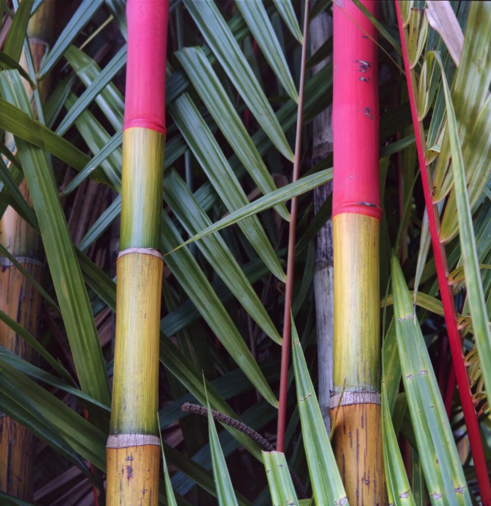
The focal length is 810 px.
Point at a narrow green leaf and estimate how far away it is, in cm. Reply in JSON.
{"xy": [212, 309], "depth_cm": 109.1}
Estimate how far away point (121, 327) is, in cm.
97.1
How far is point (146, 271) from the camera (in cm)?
99.0
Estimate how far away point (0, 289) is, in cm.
122.7
